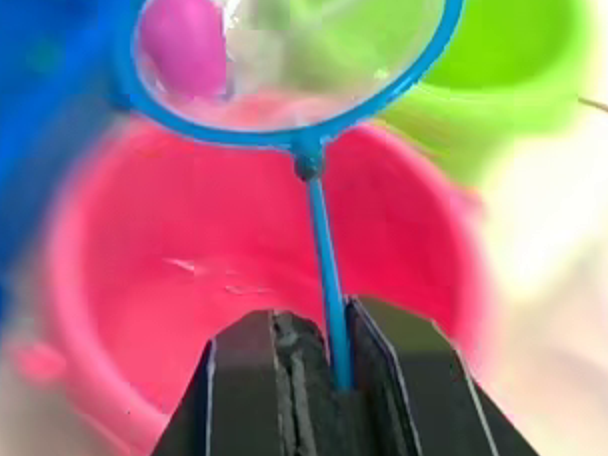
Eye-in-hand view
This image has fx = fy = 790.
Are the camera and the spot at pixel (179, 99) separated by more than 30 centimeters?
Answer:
No.
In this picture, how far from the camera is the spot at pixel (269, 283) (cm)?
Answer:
27.2 centimeters.
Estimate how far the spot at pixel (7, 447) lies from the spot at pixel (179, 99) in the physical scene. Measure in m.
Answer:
0.143 meters.
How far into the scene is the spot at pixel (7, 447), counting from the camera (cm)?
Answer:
24.4 centimeters.
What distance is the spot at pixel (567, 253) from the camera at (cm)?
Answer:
32.3 centimeters.
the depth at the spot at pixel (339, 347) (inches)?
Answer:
3.4 inches.
